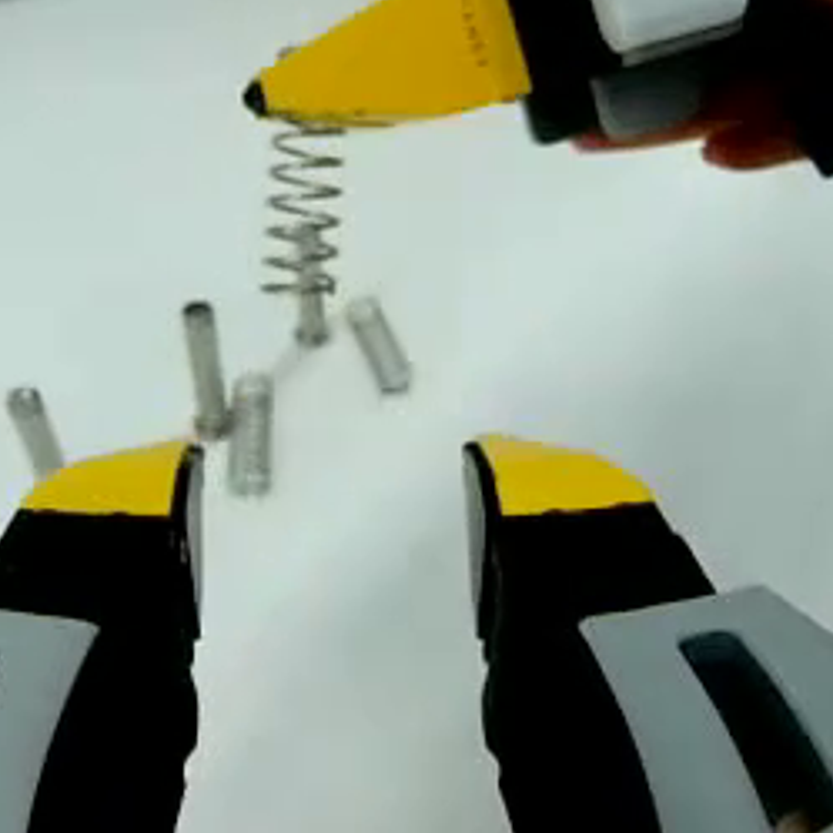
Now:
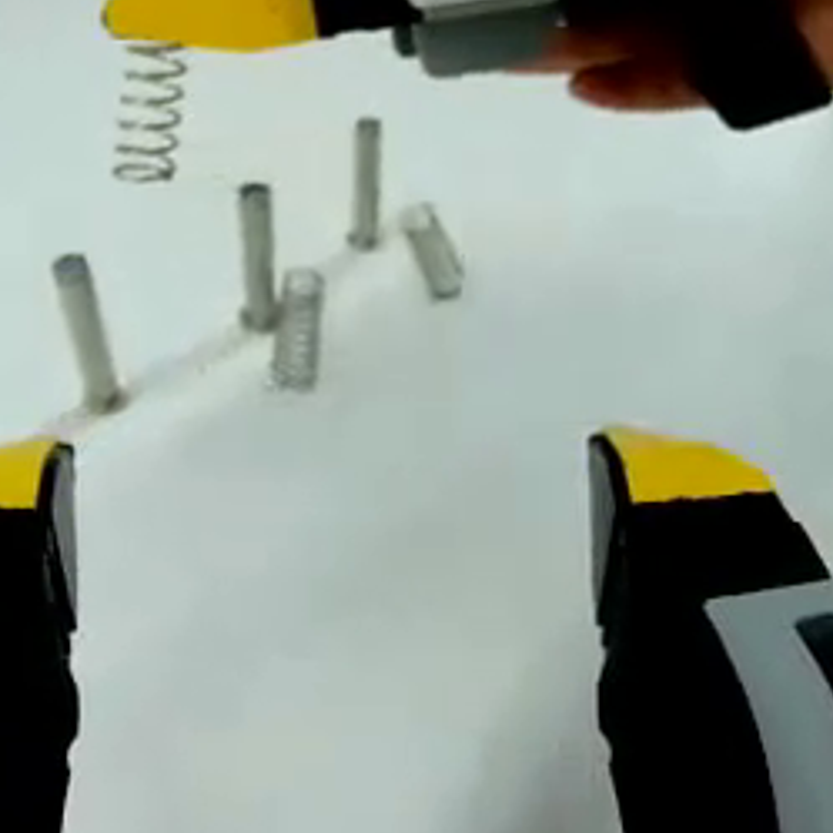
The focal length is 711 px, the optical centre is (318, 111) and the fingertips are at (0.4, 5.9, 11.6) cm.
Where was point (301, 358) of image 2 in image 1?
[255, 464]
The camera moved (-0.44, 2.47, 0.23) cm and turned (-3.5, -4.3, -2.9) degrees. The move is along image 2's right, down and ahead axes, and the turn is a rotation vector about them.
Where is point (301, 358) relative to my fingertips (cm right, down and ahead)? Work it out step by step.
Same point in image 1: (255, 464)
Lens distortion: too large to triangulate
Depth: about 23.7 cm
Right of the camera: about -0.6 cm
Down from the camera: about 8.6 cm
From the fingertips = (right, down, depth) - fingertips = (-0.6, 8.6, 23.7) - (0.4, 5.9, 11.6) = (-1.0, 2.7, 12.1) cm
Would the fingertips close on that exact spot? no
